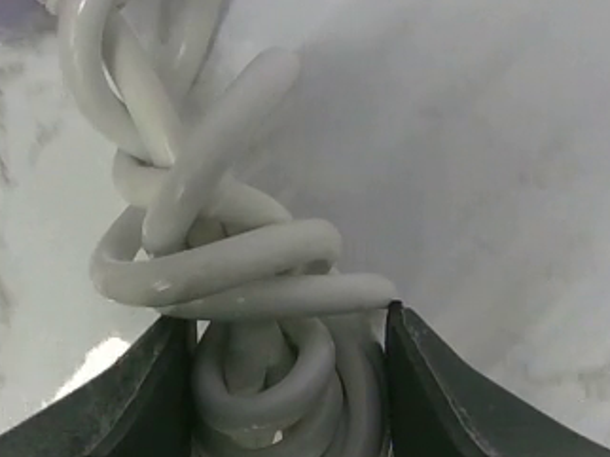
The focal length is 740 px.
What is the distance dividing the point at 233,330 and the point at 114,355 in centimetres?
5.3

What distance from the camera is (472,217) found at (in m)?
0.174

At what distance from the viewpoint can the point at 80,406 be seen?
0.305 ft

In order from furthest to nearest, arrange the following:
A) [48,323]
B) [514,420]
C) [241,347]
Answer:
[48,323] → [241,347] → [514,420]

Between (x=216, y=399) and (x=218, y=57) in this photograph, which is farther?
(x=218, y=57)

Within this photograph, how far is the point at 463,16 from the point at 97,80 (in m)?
0.080

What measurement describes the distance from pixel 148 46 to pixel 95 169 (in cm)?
2.9

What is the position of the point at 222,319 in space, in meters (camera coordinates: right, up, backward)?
(-0.014, -0.016, -0.129)

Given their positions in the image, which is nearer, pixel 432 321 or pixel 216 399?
pixel 216 399

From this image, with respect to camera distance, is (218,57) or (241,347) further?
(218,57)

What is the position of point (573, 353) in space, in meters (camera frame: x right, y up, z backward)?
(0.068, -0.032, -0.187)

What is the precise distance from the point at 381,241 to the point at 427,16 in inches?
2.02

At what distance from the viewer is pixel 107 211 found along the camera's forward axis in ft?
0.536

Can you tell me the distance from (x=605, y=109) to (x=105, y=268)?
118 millimetres

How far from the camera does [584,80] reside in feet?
0.552

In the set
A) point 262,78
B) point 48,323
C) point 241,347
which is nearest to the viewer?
point 241,347

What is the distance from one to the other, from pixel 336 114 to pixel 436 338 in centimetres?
5.9

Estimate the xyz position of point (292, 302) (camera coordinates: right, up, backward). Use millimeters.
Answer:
(-2, -13, -129)

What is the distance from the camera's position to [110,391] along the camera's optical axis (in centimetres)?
9.9

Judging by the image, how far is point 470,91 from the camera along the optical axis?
0.166m

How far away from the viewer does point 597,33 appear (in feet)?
0.543

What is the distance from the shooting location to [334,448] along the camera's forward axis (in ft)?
0.440

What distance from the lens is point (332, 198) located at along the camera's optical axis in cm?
16.9
